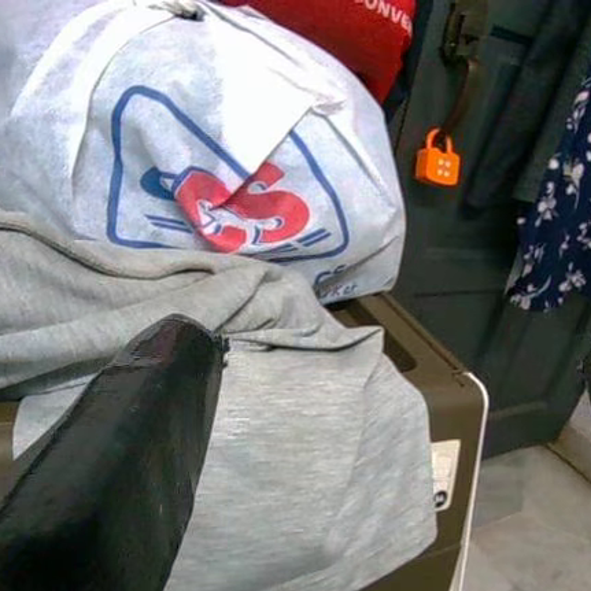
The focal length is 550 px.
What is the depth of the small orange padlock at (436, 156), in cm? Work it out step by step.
Actual size: about 6.6 cm
Edge pixels: (416, 154), (460, 159)
Apparent size = sqrt((460 - 416)^2 + (159 - 154)^2) = 44 px
Depth = focal length * actual size / apparent size = 550 * 6.6 / 44 = 82.5 cm
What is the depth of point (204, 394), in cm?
9.5
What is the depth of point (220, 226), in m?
0.345
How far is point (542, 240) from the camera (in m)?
0.884
